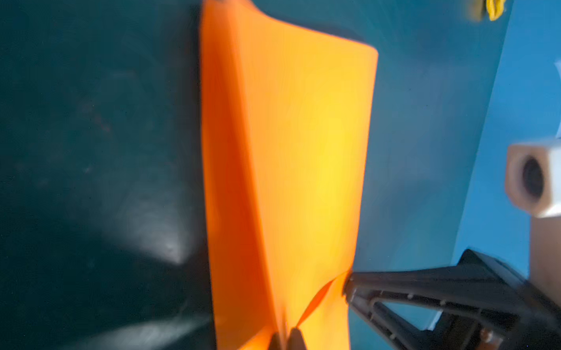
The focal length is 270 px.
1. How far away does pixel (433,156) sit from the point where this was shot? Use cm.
24.8 centimetres
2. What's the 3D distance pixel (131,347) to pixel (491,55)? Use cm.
50.1 centimetres
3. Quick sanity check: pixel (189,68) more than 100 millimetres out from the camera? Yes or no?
No
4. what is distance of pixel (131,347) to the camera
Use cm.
6.7 centimetres
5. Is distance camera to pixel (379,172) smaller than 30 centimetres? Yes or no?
Yes
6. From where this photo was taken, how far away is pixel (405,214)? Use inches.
8.6 inches
